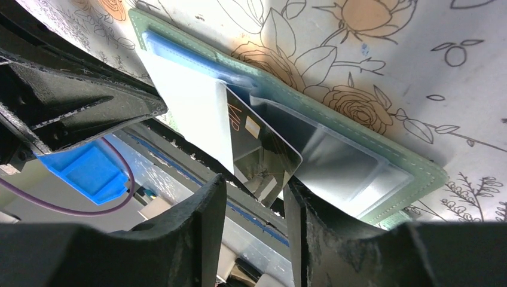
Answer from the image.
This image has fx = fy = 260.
Operator: What's the approach distance from the fingertips to the card holder seen at (187, 51) (millimeters)? No need to be exact. Just the number.
Robot: 33
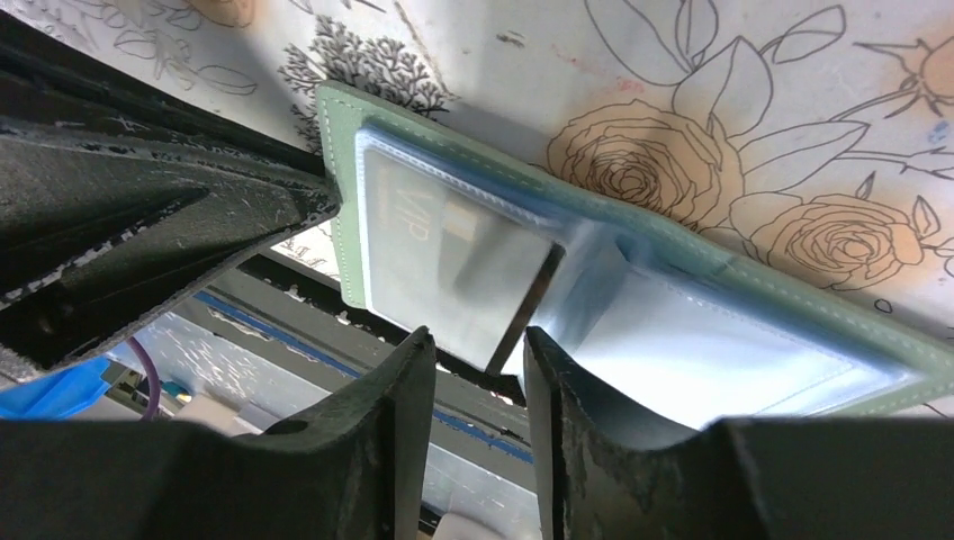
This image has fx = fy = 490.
Operator: What's the approach distance from the fingertips to the wallet (millimeters)? No need to be exact. Just the number.
Robot: 8
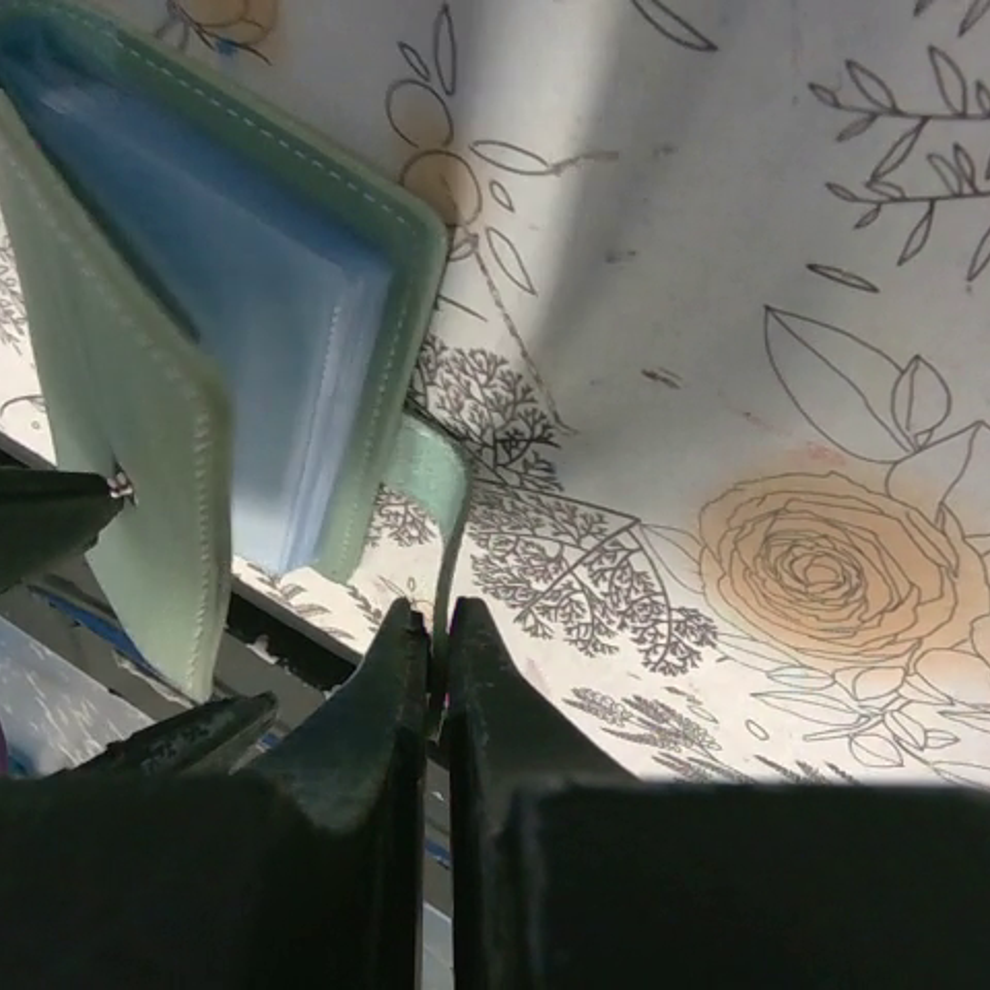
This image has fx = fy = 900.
Operator: What's the approach distance from the fingertips to the wallet (millimeters)? No need to be exact. Just the number.
Robot: 30
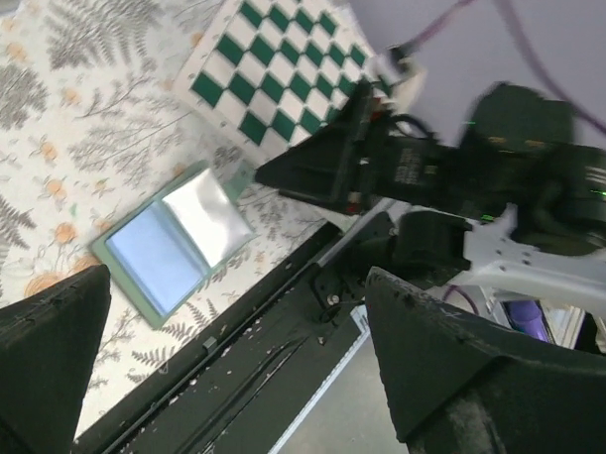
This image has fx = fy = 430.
Operator: What's the approach distance from the fingertips to the sage-green folding card holder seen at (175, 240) (millimeters)? No need to be exact. Just the number.
Robot: 182
